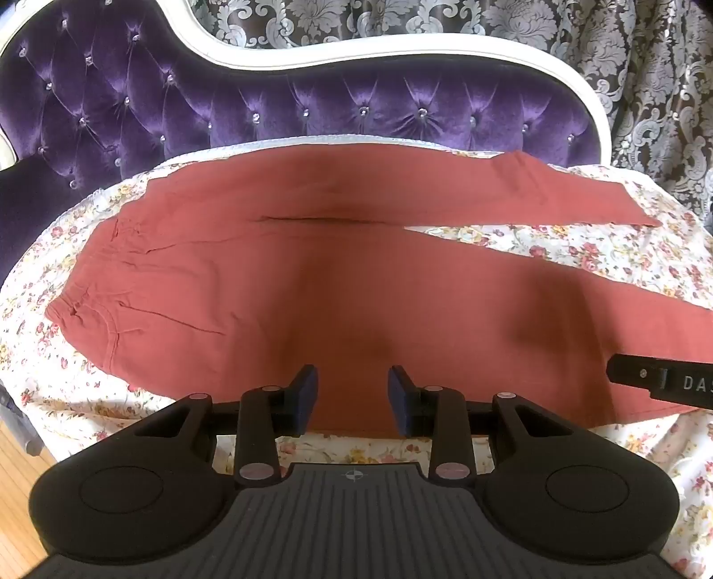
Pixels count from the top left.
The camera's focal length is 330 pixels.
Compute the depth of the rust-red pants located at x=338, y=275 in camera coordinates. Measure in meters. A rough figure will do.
Maybe 0.31 m.
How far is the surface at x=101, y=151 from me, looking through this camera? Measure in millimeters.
Roughly 483 mm.
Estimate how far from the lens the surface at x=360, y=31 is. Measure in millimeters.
456 mm from the camera.
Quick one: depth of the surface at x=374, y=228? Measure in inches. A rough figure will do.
14 in from the camera.
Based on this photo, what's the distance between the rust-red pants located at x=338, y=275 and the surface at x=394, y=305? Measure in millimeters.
That's roughly 61 mm.
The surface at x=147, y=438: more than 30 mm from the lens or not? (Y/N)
Y
